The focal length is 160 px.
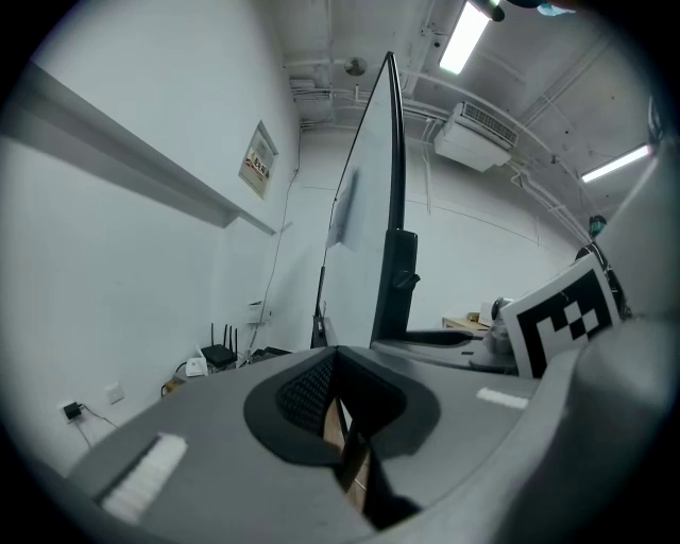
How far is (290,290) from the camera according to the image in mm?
1843

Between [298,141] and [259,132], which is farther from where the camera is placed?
[298,141]

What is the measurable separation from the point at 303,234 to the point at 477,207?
255.3 cm

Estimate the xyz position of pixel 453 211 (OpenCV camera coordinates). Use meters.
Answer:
(1.593, -0.804, 1.871)

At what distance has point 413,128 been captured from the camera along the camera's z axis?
71.02 inches

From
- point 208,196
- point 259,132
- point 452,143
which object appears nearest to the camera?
point 208,196

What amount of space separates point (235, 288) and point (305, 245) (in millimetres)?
922

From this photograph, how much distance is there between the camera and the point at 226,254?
109.9 cm

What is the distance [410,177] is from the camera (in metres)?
1.893

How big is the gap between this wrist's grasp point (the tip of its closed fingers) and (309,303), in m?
1.791

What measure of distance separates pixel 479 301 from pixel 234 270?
2979mm

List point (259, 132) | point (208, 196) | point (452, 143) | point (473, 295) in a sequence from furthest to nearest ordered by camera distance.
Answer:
point (473, 295), point (452, 143), point (259, 132), point (208, 196)

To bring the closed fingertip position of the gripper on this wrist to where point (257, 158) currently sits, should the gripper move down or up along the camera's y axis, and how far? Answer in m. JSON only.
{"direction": "up", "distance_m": 1.017}

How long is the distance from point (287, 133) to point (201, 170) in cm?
135.6

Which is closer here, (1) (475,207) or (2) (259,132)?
(2) (259,132)

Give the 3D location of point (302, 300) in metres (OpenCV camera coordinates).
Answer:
(-0.419, 0.356, 1.837)

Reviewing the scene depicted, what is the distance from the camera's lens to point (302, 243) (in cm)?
186.6

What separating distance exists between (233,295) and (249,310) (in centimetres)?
30.8

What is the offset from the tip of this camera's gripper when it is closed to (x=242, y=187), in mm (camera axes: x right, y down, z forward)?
(-712, -665, 900)

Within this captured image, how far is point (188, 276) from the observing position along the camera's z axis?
80.1 cm

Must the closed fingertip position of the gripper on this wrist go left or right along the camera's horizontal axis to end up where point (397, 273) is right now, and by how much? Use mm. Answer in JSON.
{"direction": "right", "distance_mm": 53}

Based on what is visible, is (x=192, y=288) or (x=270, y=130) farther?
(x=270, y=130)

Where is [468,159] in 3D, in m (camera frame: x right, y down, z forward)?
(1.819, -1.544, 1.609)

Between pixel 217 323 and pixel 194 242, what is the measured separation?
0.643 meters

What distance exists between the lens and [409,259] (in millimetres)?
160

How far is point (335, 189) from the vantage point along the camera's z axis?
189.2 centimetres

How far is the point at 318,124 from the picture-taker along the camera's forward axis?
5.734 ft
